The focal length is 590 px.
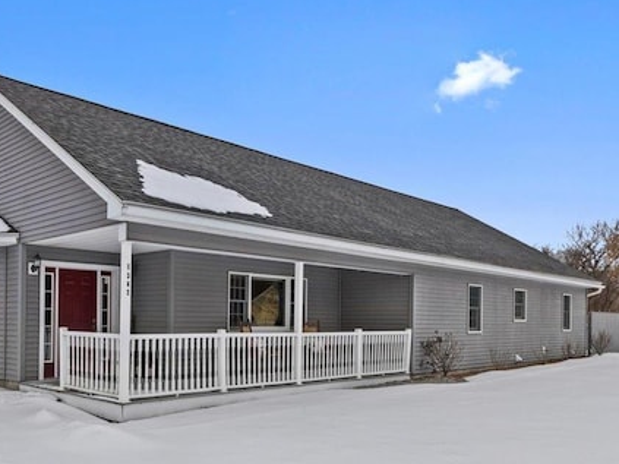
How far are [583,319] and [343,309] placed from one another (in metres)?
12.5

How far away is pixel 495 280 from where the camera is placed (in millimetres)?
17969

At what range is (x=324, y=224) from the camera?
483 inches

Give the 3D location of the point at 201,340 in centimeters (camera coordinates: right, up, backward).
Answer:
(-185, -185, -1000)

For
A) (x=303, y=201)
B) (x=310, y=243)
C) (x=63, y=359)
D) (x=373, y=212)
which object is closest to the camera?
(x=63, y=359)

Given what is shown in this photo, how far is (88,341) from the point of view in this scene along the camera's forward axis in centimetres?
947

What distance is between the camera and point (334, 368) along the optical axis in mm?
12374

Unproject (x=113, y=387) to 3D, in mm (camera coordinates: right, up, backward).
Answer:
(-3045, -2413, -8992)

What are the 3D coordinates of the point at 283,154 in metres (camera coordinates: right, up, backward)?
(-0.84, 2.45, -18.82)

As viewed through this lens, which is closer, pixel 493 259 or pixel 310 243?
pixel 310 243

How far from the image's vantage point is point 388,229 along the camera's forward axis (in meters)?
15.0

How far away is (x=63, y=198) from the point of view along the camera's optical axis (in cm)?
992

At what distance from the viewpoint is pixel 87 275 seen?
11.9m

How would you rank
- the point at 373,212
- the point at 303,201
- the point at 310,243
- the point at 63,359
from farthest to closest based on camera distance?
the point at 373,212 > the point at 303,201 > the point at 310,243 > the point at 63,359

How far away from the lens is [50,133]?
32.0 feet

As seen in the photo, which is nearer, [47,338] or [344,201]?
[47,338]

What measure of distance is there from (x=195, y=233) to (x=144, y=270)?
113 inches

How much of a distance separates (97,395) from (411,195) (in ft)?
53.4

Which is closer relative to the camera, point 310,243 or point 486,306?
point 310,243

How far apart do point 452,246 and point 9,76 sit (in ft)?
38.5

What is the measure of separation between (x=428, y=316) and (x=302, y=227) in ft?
17.6

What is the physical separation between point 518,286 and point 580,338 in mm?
5794

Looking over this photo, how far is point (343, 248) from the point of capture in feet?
39.9
